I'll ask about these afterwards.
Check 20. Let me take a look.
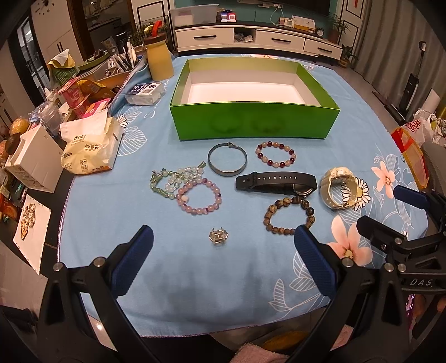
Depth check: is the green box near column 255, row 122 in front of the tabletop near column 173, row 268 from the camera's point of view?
Nope.

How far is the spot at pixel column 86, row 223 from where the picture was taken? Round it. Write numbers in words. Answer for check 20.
Twenty centimetres.

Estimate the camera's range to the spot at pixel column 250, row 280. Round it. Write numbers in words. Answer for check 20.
Seventeen centimetres.

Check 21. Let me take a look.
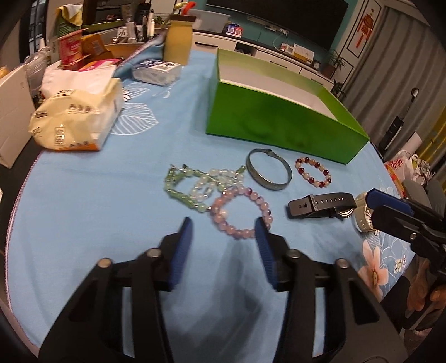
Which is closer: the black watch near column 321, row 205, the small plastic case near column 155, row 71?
The black watch.

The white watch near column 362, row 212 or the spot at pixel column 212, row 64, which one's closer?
The white watch near column 362, row 212.

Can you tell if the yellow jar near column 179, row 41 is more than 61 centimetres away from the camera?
Nope.

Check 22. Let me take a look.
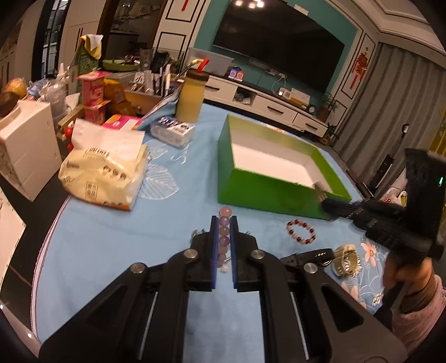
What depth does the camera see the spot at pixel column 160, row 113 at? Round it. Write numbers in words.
Thirty-five centimetres.

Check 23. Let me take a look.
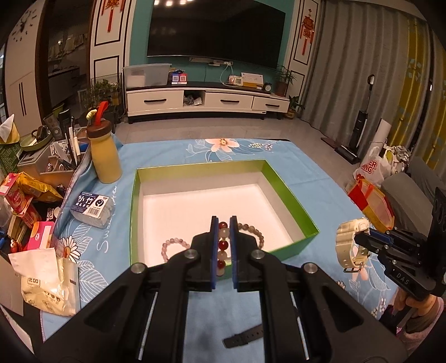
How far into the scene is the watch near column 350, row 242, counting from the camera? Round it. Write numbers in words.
Fourteen centimetres.

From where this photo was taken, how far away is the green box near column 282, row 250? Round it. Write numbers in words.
Twenty-two centimetres.

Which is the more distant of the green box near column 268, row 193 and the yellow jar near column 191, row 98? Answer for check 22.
The yellow jar.

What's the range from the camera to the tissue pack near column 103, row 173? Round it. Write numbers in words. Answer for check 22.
Eighteen centimetres.

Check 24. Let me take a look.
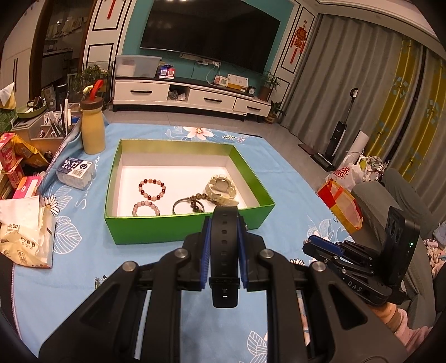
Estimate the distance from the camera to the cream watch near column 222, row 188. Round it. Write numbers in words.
Thirty-eight centimetres.

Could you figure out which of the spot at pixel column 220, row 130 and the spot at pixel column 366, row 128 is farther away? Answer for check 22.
The spot at pixel column 366, row 128.

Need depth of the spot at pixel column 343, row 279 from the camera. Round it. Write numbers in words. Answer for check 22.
Twenty-two centimetres.

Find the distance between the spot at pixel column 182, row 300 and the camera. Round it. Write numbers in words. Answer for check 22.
Five centimetres.

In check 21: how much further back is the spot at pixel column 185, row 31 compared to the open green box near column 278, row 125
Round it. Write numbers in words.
Eight centimetres.

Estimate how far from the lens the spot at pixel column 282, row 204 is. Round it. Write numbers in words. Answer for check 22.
Twenty-eight centimetres.

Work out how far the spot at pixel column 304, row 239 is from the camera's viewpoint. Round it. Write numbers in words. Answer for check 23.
Twenty-two centimetres.

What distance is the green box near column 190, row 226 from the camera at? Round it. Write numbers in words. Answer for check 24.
Twenty-five centimetres.

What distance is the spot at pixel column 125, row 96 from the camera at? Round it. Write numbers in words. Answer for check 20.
Thirty-four centimetres.

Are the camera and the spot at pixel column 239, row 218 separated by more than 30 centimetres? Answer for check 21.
Nope.

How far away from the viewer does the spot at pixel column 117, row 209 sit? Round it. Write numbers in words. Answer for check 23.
Thirty centimetres.

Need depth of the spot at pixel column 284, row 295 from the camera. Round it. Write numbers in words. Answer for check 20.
Sixteen centimetres.

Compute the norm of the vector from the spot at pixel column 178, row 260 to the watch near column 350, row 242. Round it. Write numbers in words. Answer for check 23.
Seventeen centimetres.

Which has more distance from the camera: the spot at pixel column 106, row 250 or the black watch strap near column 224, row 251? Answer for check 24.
The spot at pixel column 106, row 250.

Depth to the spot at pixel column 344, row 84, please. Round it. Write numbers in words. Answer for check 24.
One hundred sixty-seven centimetres.

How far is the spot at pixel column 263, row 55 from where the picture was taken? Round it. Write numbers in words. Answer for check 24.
One hundred ninety-one centimetres.

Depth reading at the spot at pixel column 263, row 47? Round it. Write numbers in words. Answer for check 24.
One hundred eighty-three centimetres.

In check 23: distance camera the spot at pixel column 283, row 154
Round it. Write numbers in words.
Fifty-seven centimetres.

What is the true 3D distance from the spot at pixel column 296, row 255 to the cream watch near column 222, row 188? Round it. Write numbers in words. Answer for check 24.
Twenty-two centimetres.

